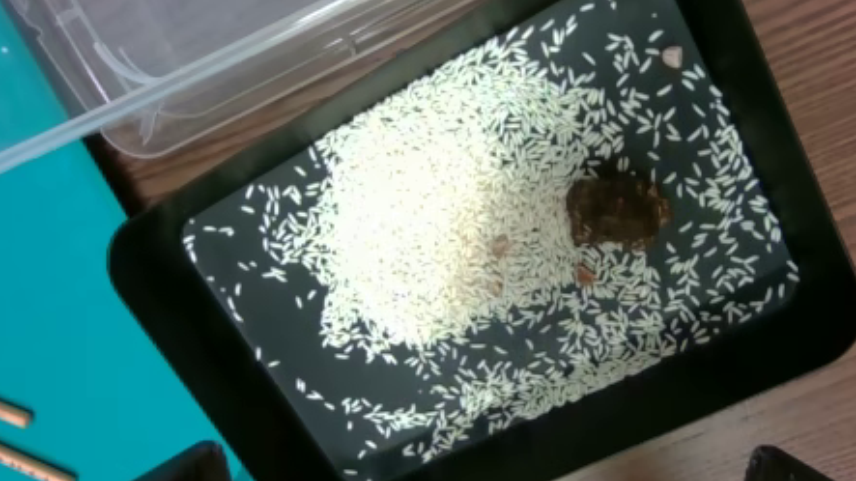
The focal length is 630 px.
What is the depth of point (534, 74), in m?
0.264
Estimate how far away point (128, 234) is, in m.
0.260
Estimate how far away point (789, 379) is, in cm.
25.9
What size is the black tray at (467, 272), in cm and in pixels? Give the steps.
True size ≈ 27.1 cm
Edges: (201, 405), (786, 113)
Apparent size = √((786 - 201)² + (405 - 113)²) = 654 px
